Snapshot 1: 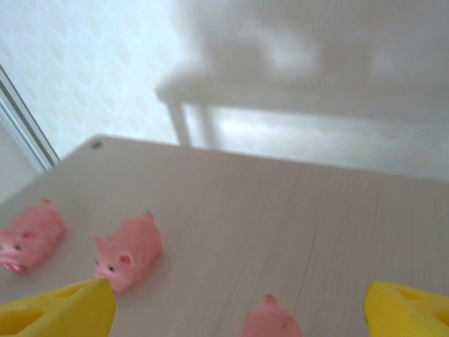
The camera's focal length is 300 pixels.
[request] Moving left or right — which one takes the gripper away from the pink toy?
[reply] right
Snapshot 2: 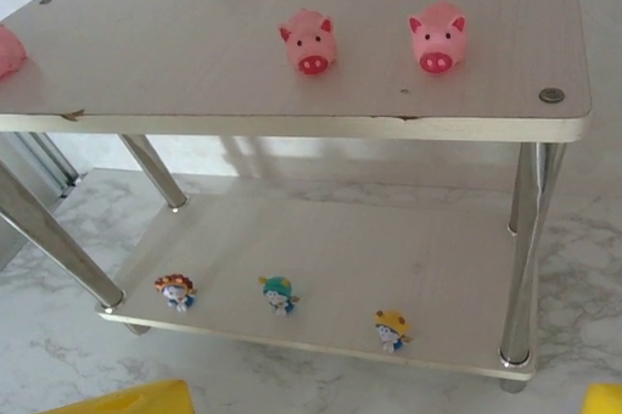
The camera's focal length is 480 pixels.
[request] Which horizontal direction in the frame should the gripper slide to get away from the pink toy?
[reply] left
